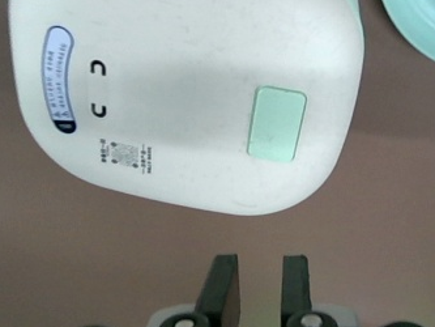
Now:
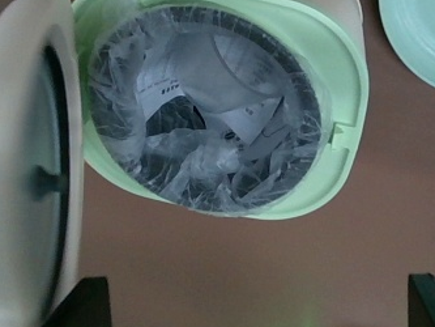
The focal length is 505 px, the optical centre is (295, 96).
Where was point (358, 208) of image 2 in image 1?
[354, 196]
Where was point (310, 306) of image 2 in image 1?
hidden
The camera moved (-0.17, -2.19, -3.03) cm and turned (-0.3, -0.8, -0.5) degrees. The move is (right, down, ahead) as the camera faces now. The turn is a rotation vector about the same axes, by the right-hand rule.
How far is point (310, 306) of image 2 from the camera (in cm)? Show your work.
Match in image 1: hidden, so can't triangulate
Depth ≈ 63.3 cm
